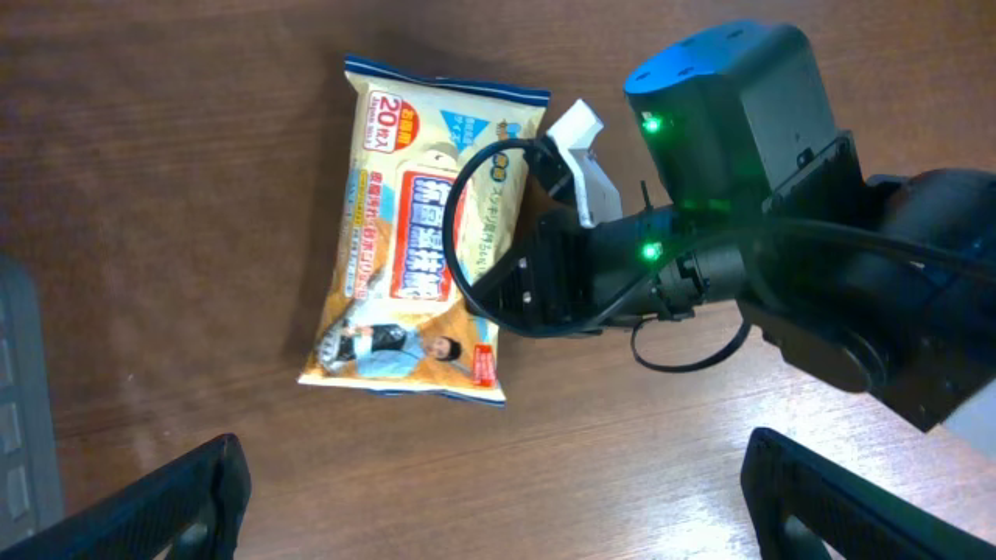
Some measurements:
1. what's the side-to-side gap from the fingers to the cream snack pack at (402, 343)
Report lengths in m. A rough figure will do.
For the cream snack pack at (402, 343): 0.06 meters left.
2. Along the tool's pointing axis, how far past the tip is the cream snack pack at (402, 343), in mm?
It's 203 millimeters.
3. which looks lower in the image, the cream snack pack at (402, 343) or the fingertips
In the image, the fingertips appear lower than the cream snack pack at (402, 343).
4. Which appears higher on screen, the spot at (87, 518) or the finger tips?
The finger tips are higher in the image.
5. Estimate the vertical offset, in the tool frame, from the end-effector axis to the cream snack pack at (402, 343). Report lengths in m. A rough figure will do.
The up/down move of the end effector in its own frame that lines it up with the cream snack pack at (402, 343) is 0.11 meters down.
